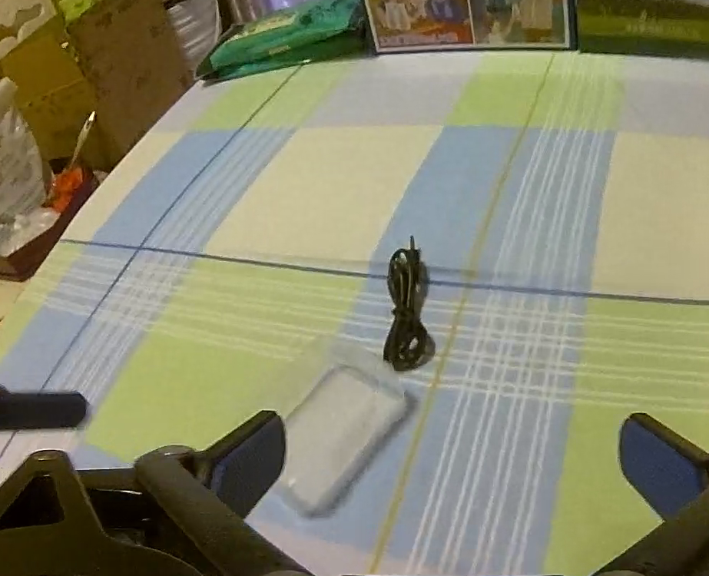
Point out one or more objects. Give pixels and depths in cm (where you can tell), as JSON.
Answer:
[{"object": "case", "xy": [350, 440], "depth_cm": 30.3}, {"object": "cable", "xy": [408, 316]}, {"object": "green packet", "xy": [289, 31], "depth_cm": 62.1}]

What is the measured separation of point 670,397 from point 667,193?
168 mm

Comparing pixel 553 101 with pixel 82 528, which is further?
pixel 553 101

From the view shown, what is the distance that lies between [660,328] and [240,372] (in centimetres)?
25.4

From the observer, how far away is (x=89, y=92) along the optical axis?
3.636 ft

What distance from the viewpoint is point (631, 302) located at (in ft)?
1.018

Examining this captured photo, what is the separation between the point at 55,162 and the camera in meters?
1.183

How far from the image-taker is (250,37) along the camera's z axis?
2.092 ft

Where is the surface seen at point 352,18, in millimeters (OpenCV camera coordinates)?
(-10, -300, 597)

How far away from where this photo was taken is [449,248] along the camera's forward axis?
0.381m

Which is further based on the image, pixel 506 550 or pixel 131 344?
pixel 131 344

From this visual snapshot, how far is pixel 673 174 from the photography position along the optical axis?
1.214 ft

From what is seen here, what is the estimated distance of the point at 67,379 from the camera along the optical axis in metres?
0.397

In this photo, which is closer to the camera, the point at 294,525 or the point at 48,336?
the point at 294,525

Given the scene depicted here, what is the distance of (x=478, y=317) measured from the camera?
33.6cm

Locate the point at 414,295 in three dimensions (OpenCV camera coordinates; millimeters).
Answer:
(37, 5, 354)

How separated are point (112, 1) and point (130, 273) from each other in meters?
1.005

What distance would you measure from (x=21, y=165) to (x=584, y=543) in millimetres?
1250
